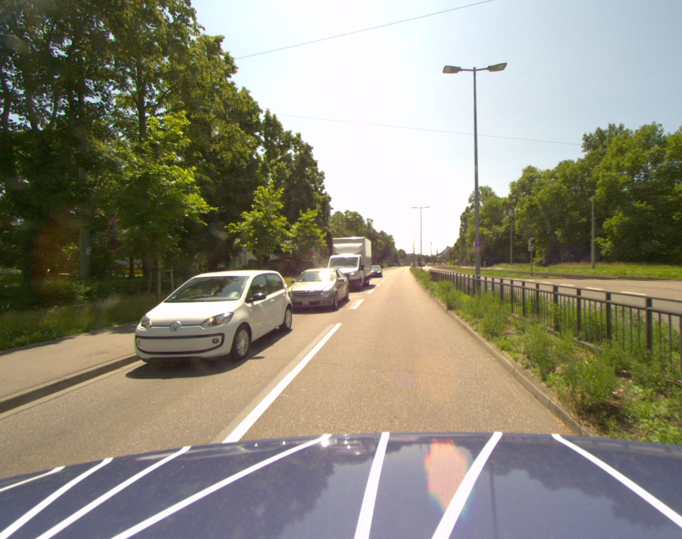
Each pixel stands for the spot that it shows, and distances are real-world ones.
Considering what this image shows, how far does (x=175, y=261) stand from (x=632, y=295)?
24208 mm

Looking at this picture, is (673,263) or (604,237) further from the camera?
(604,237)

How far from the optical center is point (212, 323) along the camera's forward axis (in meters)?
5.48

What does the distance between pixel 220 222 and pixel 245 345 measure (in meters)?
19.4

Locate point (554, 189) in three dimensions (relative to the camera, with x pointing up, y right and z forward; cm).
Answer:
(1496, 3996, 5697)

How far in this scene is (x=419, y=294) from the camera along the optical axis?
56.1 ft

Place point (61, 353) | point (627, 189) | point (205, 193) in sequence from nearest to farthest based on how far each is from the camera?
1. point (61, 353)
2. point (205, 193)
3. point (627, 189)

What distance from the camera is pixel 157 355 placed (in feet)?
17.4

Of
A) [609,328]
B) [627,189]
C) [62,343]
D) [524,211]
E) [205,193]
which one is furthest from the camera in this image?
[524,211]

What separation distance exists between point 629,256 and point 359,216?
151 feet

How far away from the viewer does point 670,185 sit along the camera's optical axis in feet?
169

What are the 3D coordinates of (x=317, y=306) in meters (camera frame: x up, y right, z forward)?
(-1.20, -0.66, 10.97)

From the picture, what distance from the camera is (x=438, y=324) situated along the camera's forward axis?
8.66m

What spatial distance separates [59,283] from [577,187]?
77554 mm

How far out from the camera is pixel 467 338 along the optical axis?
6638mm

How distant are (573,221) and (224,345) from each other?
65.0 m

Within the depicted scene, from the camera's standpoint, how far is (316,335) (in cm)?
807

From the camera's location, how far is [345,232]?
59.0 meters

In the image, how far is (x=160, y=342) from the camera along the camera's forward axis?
210 inches

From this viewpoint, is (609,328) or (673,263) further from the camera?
(673,263)

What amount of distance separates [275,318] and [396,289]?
1444cm

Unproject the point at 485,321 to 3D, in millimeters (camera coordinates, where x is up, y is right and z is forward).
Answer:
(-1119, 3115, 6742)
